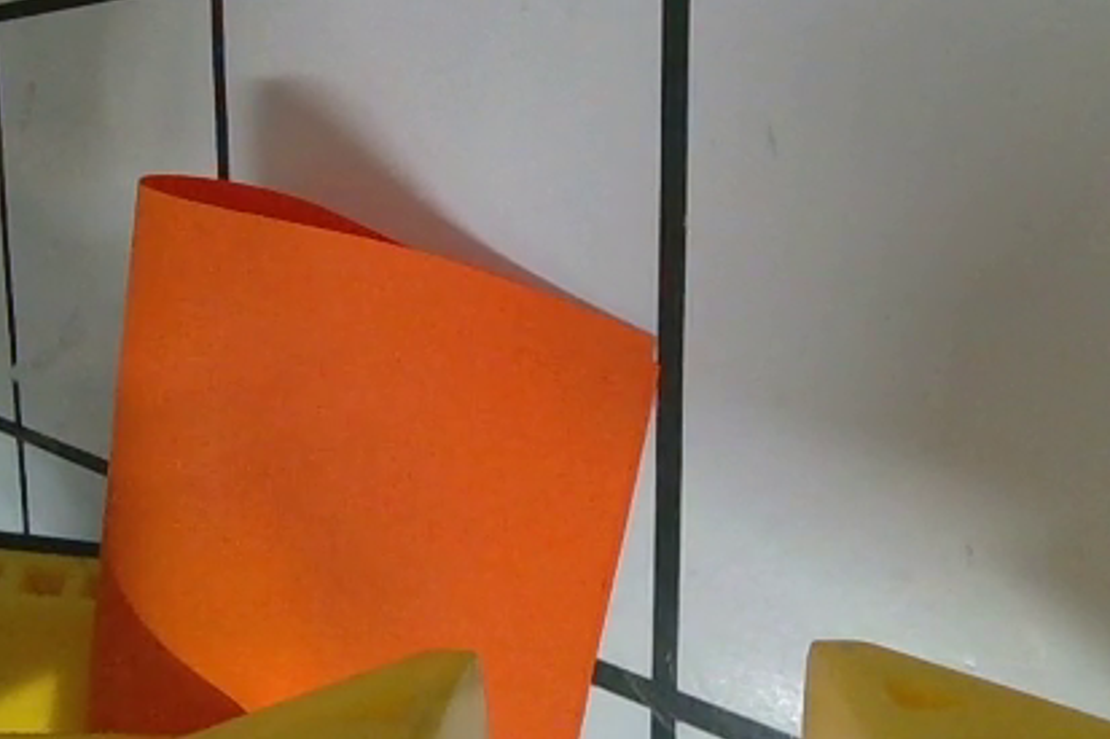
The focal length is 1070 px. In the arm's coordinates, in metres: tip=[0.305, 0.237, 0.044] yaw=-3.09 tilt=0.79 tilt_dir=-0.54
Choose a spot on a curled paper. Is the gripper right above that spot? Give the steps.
Curled paper: at (380, 433)
Where the gripper would land: (828, 602)
Error right in the picture ≈ -0.065 m
Error up in the picture ≈ 0.014 m
Picture right, in the arm's axes = (cos(yaw), sin(yaw)) = (cos(-3.09), sin(-3.09)) = (-0.999, -0.052)
Picture up, in the arm's axes = (-sin(yaw), cos(yaw)) = (0.052, -0.999)
Move = error right × picture right + error up × picture up = -0.065 × (-0.999, -0.052) + 0.014 × (0.052, -0.999) = (0.066, -0.011) m
New position = tip + move = (0.305, 0.237) + (0.066, -0.011) = (0.371, 0.226) m
Length of the move = √(0.066² + (-0.011)²) = 0.067 m
Lined up (within 0.02 m)? 0.067 ≥ 0.02, so no
